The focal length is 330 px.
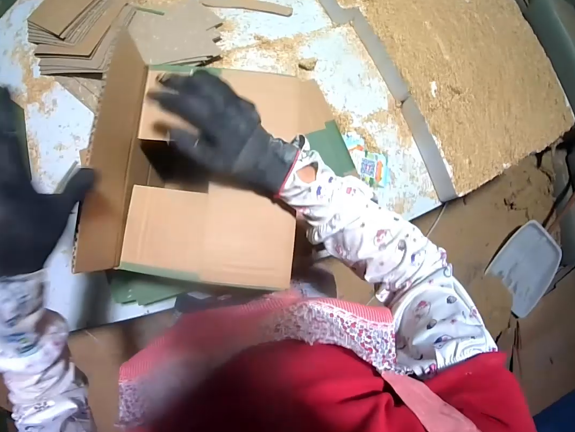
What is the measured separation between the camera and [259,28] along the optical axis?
68.7 centimetres

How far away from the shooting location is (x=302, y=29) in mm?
705

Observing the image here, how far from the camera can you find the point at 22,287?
0.579ft

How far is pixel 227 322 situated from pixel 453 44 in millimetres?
834

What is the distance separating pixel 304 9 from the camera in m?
0.715

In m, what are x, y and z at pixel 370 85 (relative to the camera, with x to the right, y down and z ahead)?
(0.206, -0.294, 0.717)

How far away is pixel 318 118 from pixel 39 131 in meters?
0.613

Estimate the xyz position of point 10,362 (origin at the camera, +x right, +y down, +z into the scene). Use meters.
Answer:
(-0.228, 0.139, 0.191)

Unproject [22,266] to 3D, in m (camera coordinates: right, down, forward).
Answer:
(-0.181, 0.042, 0.175)

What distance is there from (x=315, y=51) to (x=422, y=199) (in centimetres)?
41.1

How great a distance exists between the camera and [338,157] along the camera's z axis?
580mm

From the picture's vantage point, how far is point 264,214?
35.7 cm

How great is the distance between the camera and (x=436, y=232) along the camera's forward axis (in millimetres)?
1610

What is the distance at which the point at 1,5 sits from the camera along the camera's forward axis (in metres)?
0.541

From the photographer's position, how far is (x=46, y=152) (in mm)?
575
